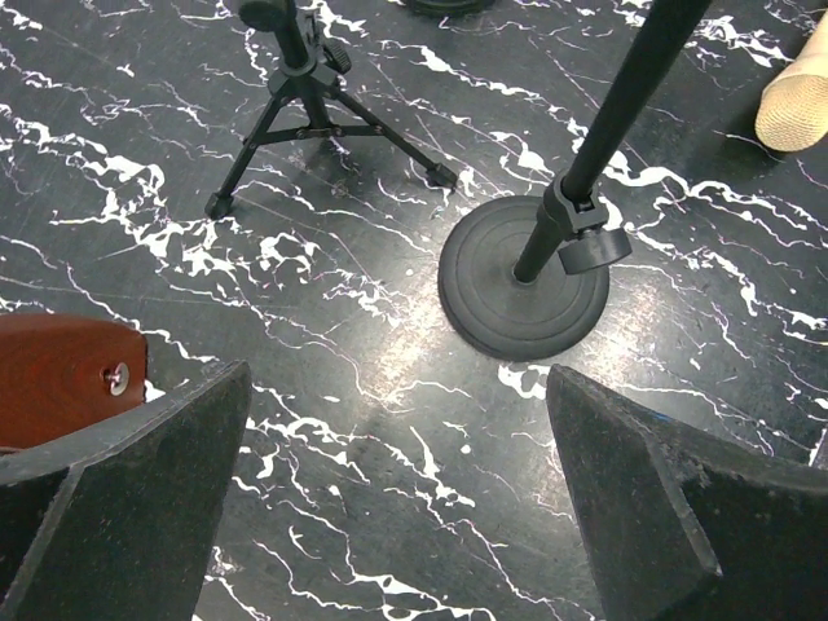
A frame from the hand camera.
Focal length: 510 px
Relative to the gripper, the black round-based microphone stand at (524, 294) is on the right.
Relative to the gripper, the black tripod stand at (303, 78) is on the left.
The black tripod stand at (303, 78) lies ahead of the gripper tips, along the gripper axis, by 214 millimeters.
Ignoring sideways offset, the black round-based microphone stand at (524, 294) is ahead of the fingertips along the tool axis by 143 millimeters.
